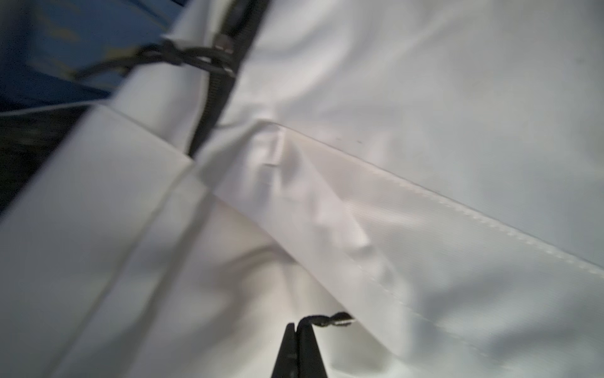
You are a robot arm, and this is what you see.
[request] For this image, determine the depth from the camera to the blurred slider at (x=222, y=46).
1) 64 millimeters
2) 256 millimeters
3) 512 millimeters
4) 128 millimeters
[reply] 4
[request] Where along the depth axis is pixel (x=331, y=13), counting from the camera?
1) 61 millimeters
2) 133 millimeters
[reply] 2
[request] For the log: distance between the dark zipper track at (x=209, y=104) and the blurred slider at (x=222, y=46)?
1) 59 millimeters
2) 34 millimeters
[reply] 2
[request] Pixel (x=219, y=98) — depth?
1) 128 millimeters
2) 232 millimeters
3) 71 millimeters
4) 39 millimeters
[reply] 1
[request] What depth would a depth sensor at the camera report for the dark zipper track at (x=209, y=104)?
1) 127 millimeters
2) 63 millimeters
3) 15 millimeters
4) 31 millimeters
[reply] 1
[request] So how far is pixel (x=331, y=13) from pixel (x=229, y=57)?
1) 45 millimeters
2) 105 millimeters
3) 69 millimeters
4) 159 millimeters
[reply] 3
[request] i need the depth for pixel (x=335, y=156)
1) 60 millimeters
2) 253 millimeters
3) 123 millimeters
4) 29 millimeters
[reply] 3
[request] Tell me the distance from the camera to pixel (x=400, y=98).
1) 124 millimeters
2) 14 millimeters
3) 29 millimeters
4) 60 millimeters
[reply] 1
